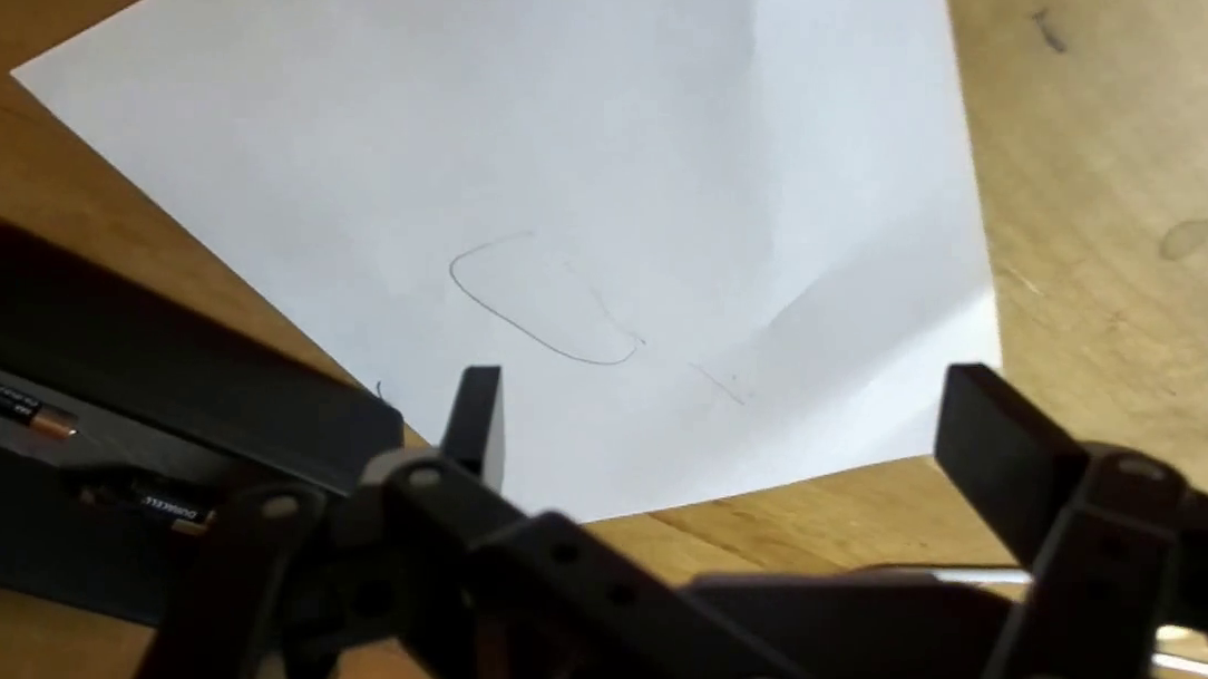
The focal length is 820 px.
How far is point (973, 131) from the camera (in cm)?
21.2
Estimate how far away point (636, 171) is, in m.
0.23
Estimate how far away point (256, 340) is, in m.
0.29
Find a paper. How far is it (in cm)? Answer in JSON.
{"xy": [592, 108], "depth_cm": 21.1}
